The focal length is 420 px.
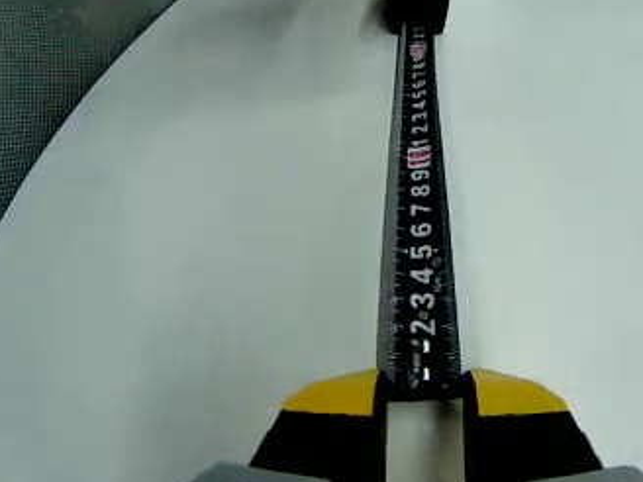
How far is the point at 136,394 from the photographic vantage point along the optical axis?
0.144m

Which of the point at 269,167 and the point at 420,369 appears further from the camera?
the point at 269,167

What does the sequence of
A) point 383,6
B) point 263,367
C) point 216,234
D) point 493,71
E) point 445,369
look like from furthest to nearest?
point 383,6
point 493,71
point 216,234
point 263,367
point 445,369

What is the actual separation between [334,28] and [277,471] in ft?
0.965

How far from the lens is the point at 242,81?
0.257 metres

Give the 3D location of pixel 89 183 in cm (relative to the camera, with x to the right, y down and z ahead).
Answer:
(-14.4, -2.8, 22.3)

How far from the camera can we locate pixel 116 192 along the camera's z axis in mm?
212

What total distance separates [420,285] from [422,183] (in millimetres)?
49

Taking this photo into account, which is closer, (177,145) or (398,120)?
(398,120)

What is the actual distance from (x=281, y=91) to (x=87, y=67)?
0.232 m

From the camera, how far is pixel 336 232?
0.172m

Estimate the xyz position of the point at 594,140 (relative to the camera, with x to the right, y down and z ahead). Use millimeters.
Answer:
(139, -50, 175)

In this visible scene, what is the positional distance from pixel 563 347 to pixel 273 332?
4.08 inches

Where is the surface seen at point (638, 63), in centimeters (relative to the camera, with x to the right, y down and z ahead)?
(21.9, -12.3, 20.9)

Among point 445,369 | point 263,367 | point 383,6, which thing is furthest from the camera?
point 383,6

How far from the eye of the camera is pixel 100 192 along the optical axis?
0.707 ft

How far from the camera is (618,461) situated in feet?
0.312

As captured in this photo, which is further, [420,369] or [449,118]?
[449,118]

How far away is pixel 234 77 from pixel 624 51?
28.5 cm

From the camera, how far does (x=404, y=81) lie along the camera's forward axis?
0.214 metres

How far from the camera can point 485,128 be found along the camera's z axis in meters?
0.193

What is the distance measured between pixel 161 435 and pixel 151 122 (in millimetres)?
189

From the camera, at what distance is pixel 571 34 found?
0.239 metres
